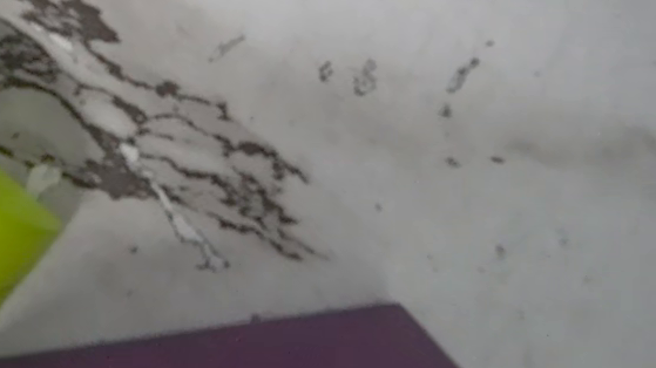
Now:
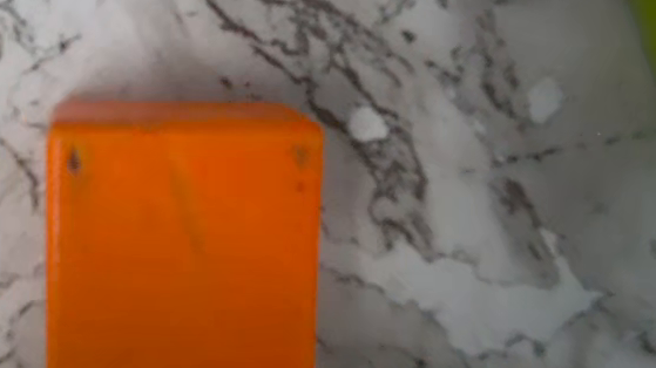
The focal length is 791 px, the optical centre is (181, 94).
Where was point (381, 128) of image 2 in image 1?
out of view
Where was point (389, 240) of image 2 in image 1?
out of view
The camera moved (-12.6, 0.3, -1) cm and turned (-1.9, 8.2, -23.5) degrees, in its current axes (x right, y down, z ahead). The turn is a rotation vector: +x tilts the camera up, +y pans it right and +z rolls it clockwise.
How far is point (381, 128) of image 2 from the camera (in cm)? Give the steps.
Same point in image 1: out of view, so can't triangulate
Depth by eye: about 9.8 cm
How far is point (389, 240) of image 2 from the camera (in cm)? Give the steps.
Same point in image 1: out of view, so can't triangulate
Depth by eye: about 10.0 cm
